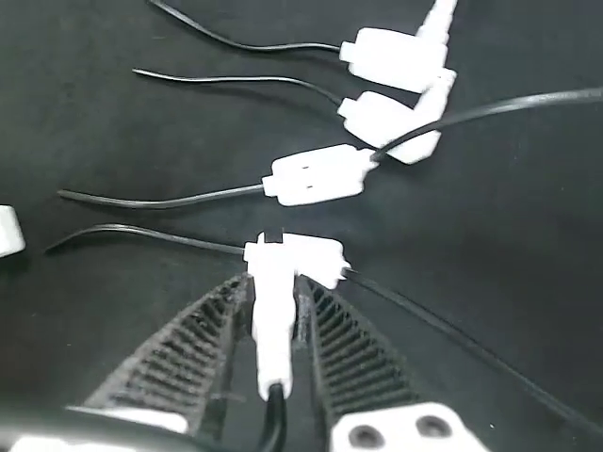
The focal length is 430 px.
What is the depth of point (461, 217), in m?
0.270
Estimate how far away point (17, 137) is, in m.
0.264
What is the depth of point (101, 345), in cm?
27.0
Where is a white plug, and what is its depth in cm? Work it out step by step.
Position in the image: (327, 173)
Opposite edges: (264, 186), (377, 164)
Apparent span = sqrt((377 - 264)**2 + (186 - 164)**2) = 115 px
Real span ~ 6.8 cm
Depth = focal length * real span / apparent span = 430 * 6.8 / 115 = 25.4 cm
